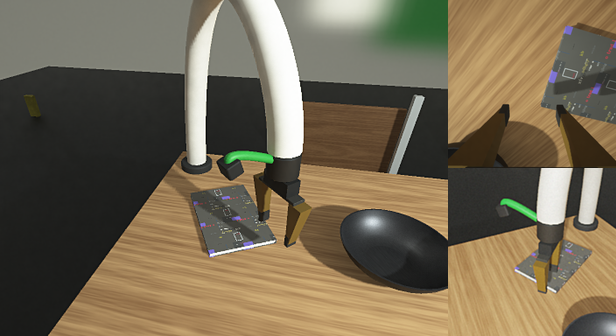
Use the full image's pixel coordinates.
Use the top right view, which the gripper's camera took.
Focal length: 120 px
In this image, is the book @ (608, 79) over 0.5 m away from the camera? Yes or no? no
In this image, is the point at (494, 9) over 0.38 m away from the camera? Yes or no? no
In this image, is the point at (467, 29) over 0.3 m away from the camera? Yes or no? no
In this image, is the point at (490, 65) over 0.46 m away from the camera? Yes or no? no
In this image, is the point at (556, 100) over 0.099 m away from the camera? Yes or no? yes
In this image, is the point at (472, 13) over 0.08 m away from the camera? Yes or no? yes
